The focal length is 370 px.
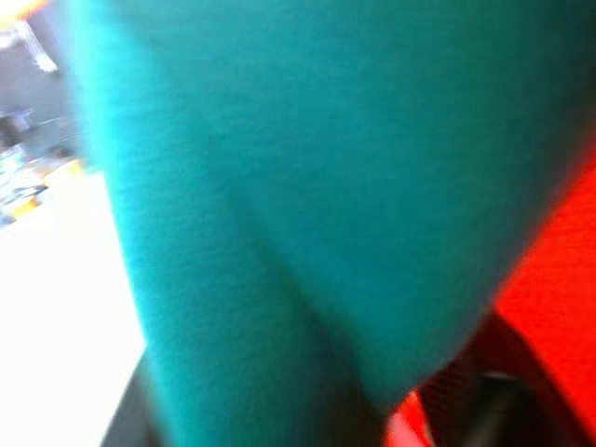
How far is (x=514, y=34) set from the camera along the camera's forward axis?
0.057 m

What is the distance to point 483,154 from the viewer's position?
60 mm

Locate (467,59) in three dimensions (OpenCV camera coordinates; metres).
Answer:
(0.027, -0.026, 0.058)

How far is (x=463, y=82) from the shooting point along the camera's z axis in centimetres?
5.8

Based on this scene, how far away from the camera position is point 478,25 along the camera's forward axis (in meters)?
0.057

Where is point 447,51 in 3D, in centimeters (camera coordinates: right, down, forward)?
(2.4, -2.7, 5.7)

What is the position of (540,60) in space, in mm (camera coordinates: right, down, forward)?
(40, -26, 59)

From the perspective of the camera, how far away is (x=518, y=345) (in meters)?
0.062

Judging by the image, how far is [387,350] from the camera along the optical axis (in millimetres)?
58

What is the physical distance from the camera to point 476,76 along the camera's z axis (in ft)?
0.191

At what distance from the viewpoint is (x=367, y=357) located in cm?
5.8

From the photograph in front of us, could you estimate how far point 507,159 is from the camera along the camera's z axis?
0.198 feet
